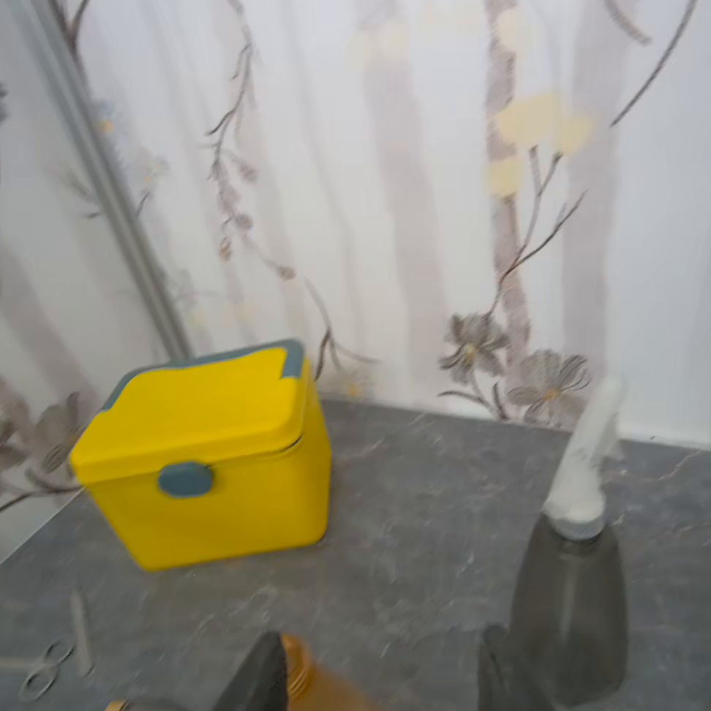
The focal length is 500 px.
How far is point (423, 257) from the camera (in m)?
0.579
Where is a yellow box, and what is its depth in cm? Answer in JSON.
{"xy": [204, 458], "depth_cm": 44.2}
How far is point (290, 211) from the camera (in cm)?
62.3
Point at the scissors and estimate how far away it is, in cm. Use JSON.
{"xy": [38, 668], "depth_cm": 46.2}
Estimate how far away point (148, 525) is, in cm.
48.1
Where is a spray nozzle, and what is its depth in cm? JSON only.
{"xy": [575, 507], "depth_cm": 28.8}
